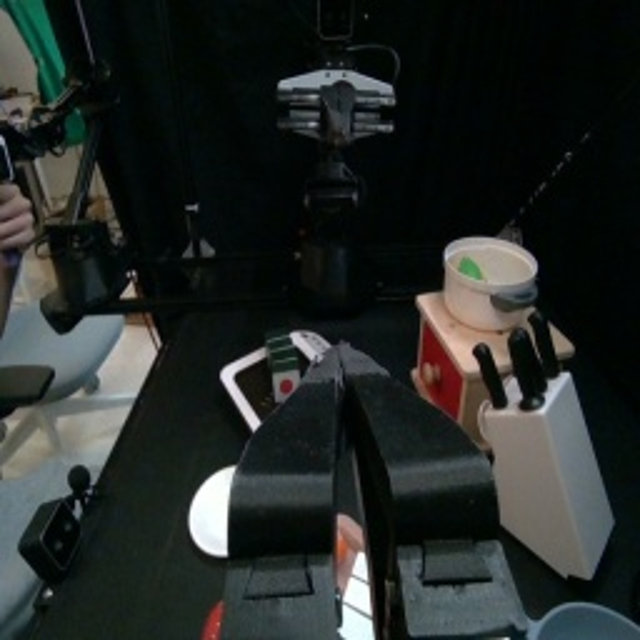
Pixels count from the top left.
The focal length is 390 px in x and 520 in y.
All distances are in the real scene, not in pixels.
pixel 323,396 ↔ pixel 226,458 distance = 440 mm
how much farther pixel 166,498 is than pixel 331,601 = 400 mm
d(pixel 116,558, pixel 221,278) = 485 mm
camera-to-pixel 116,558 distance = 413 mm
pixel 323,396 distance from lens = 104 mm
